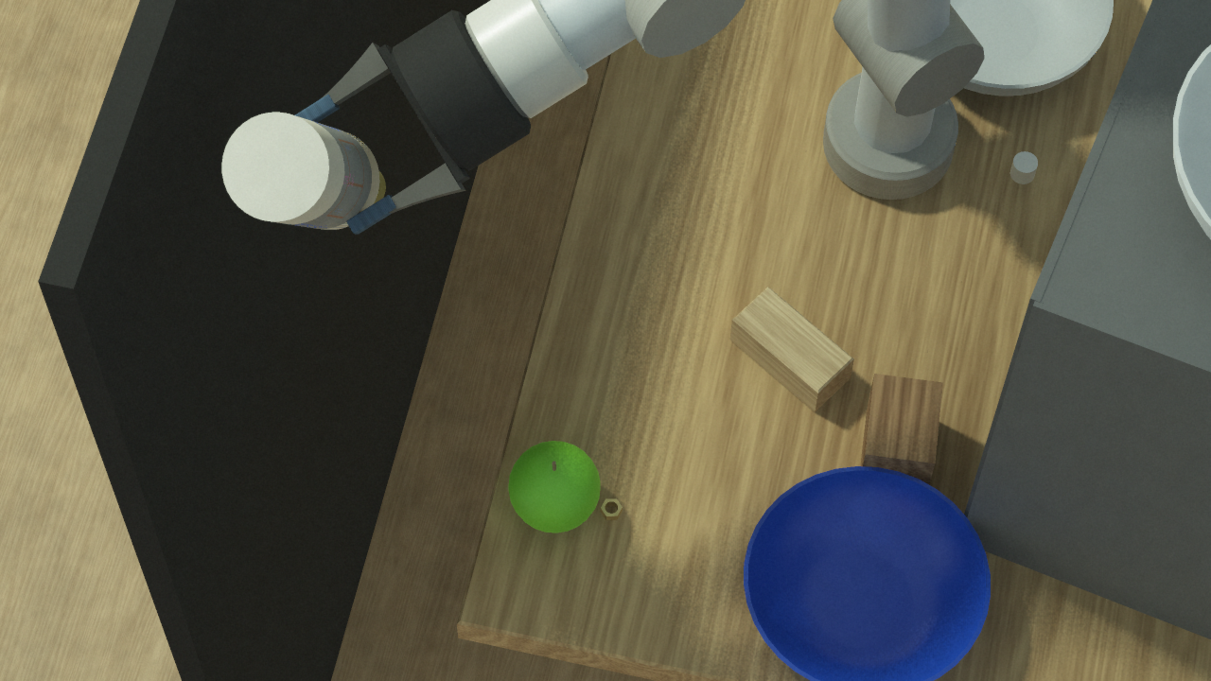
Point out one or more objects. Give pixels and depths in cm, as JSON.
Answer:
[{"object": "bowl", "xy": [867, 578], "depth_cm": 187.0}]

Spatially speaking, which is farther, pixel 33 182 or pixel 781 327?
pixel 33 182

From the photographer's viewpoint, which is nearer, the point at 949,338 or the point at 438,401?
the point at 949,338

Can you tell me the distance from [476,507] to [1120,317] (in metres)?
1.183

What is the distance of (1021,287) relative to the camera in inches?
77.83

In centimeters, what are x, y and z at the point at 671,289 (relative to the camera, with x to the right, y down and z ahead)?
(4.6, -3.6, 197.3)

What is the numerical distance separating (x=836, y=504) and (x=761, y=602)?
9.1cm

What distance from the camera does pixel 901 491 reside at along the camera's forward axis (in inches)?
73.64

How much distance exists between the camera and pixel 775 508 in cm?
185.4

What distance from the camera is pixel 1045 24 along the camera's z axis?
6.801ft

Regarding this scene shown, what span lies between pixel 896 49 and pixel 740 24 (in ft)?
0.765

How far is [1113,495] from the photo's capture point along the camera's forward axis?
1740 millimetres

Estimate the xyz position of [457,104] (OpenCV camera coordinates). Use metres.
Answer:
(-0.084, -0.134, 1.594)

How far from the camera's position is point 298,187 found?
1529 mm

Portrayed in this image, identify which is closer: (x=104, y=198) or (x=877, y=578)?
(x=104, y=198)

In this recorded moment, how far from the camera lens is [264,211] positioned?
1531 millimetres

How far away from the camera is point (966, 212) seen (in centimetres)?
200.4

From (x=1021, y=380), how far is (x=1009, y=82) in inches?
17.22
